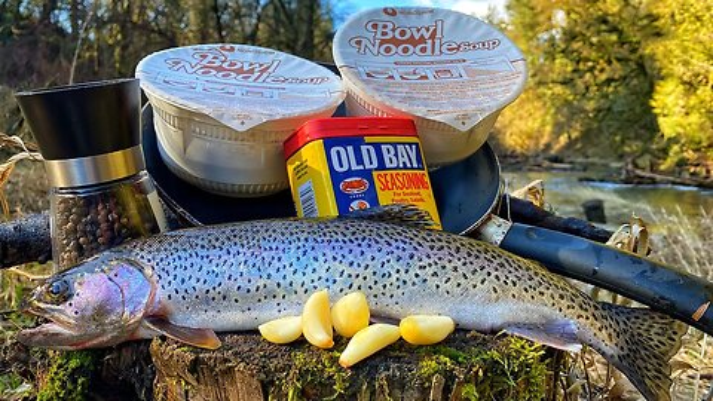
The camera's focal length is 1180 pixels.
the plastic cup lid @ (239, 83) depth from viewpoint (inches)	32.3
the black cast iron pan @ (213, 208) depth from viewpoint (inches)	33.1
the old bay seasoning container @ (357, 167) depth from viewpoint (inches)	30.7
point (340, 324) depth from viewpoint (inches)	26.5
